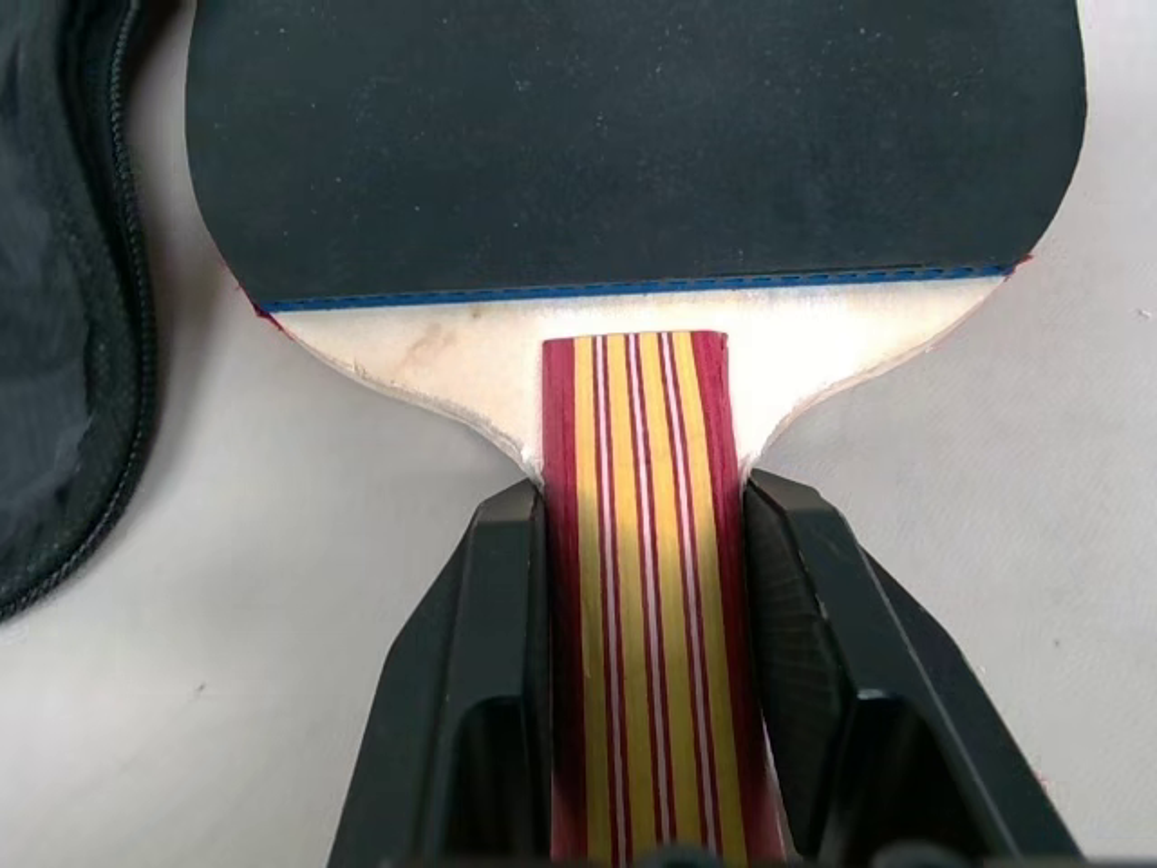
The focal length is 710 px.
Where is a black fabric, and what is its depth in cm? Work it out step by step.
Pixel: (400, 149)
Opposite edges: (190, 152), (1076, 152)
Size in the image = 1076 - 190 = 886 px
Physical size: about 13.1 cm
Distance = focal length * physical size / size in the image = 710 * 13.1 / 886 = 10.5 cm
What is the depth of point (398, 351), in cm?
10.1
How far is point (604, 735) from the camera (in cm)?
7.7
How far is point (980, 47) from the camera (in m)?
0.106
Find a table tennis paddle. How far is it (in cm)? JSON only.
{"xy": [608, 234], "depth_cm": 10.1}
